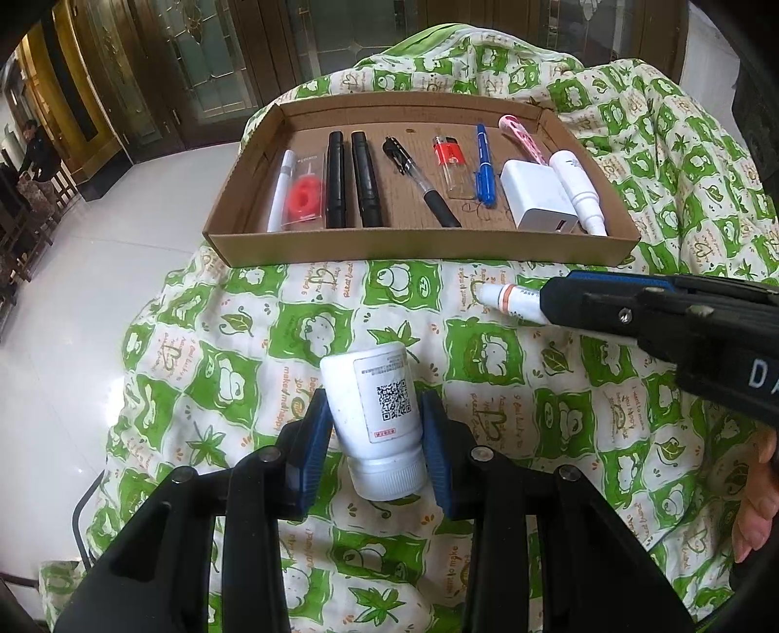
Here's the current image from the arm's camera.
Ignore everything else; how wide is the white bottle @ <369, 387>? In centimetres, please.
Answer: 3.0 centimetres
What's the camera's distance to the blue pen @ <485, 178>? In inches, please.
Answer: 7.9 inches
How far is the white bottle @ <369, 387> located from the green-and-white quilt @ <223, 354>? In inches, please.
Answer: 3.7 inches
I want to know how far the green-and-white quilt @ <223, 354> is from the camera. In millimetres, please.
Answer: 147 millimetres
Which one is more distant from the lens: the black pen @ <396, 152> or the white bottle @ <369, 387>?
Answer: the black pen
